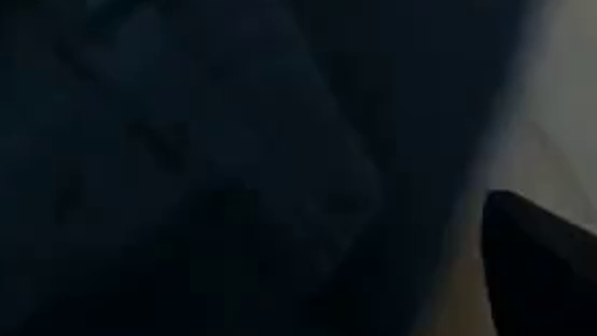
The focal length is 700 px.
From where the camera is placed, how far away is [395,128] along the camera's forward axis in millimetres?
157

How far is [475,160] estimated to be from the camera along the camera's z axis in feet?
0.52

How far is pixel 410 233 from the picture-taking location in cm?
15.5

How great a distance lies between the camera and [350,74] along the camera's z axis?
15.8 cm

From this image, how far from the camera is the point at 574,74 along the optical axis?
0.16 meters

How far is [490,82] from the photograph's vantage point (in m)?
0.16

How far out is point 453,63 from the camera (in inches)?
6.29

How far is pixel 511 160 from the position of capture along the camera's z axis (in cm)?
15.8

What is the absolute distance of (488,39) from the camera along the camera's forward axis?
0.16 metres
